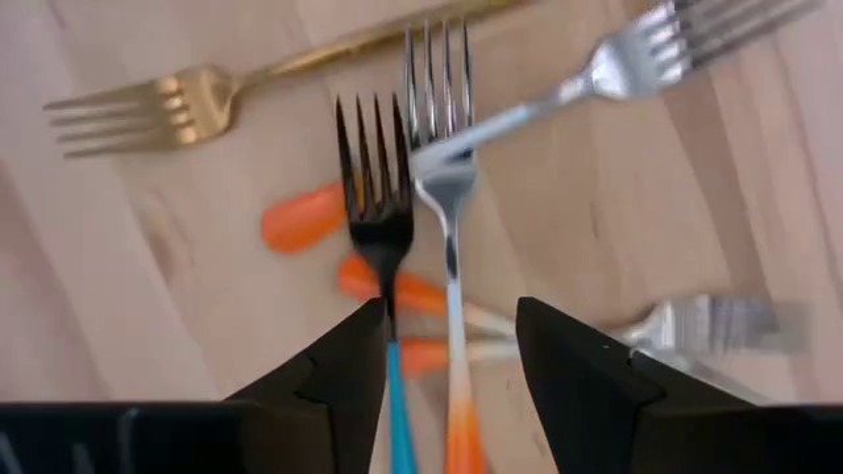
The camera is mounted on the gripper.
Operator: Listing them right to left as the camera sees them, which should I name first, the gold fork at (162, 113) or the silver fork at (689, 32)?
Robot: the silver fork
Operator: To approach the gold fork at (162, 113) from the side away from the silver fork at (689, 32), do I come in from the left or right, in the camera view?
Robot: left
